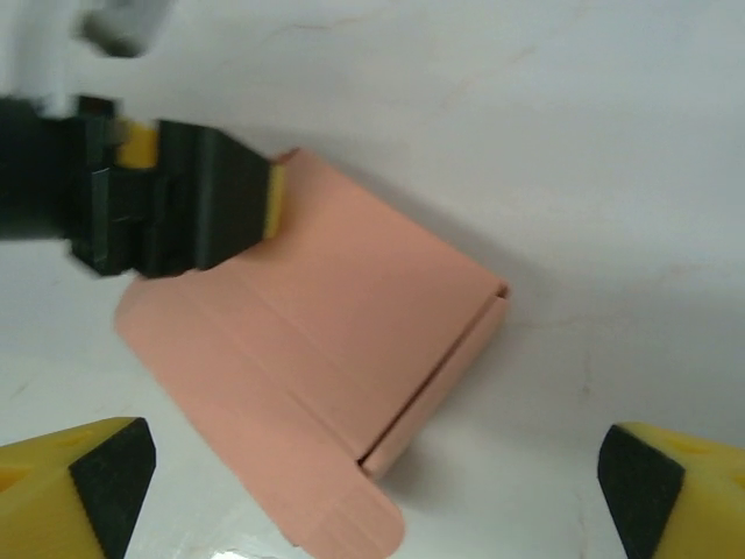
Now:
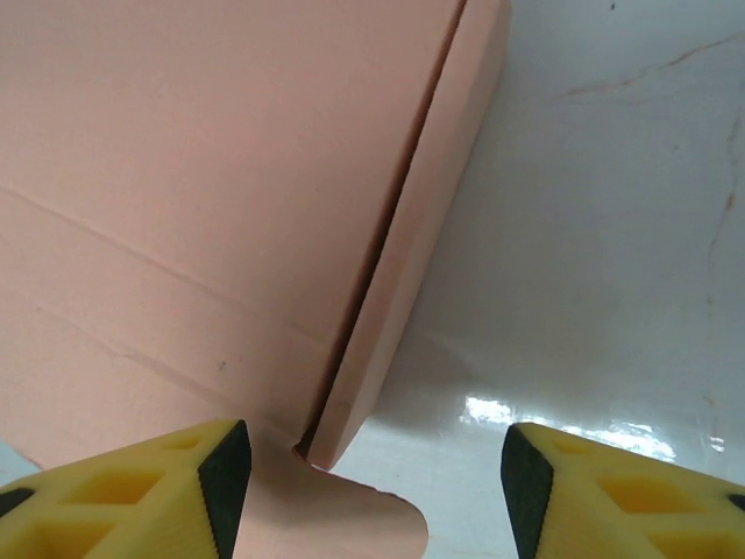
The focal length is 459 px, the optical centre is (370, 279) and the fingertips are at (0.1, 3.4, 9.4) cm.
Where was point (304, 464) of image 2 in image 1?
[358, 471]
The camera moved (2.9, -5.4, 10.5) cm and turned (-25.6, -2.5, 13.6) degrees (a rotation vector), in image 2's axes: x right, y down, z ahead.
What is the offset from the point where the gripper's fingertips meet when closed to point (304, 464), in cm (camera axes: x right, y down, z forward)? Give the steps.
In image 1: (358, 471)
Lens distortion: small
With the camera's turn undone = (358, 471) rotated by (25.6, 2.5, -13.6) degrees = (397, 253)
Shift in y = 253 - 464 = -211 px
Pixels from centre = 253 - 279 = -26 px
Depth = (focal length * move down - pixels from centre * move ahead) / shift = (459 * (-5.4) - (-26) * 10.5) / (-211) = (-2478.6 - (-273)) / (-211) = -2205.6 / (-211) = 10.5 cm
Right of the camera = (x - centre x) * depth / focal length = (304 - 370) * 10.5 / 459 = -1.5 cm
Down from the camera = (y - centre y) * depth / focal length = (464 - 279) * 10.5 / 459 = 4.2 cm
Offset = (right, down, depth) - fingertips = (-1.5, 4.2, 10.5) - (0.1, 3.4, 9.4) = (-1.6, 0.8, 1.1) cm
Between the fingers? maybe
